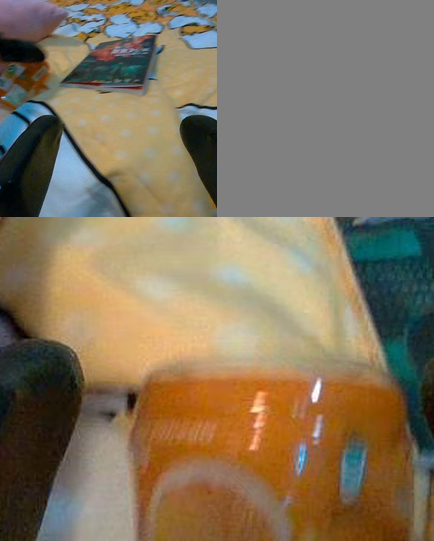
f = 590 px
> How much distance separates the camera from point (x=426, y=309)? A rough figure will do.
18 centimeters
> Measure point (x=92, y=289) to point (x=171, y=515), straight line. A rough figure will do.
8 centimeters
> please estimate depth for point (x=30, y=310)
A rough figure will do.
17 centimeters
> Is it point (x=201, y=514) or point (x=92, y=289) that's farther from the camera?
Point (x=92, y=289)
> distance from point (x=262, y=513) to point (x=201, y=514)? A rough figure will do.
1 centimeter
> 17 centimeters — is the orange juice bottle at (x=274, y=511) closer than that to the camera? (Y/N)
Y
